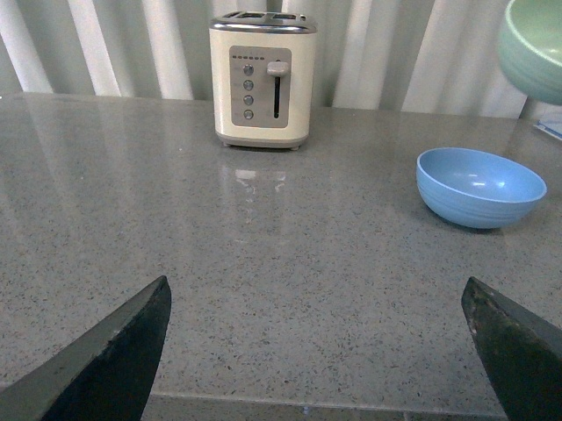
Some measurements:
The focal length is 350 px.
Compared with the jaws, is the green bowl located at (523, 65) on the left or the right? Right
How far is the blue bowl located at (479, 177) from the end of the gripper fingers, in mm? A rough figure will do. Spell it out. Four hundred thirteen millimetres
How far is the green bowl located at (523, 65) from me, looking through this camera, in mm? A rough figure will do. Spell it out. Two hundred eighty-one millimetres
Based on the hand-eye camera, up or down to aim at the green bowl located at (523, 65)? Up
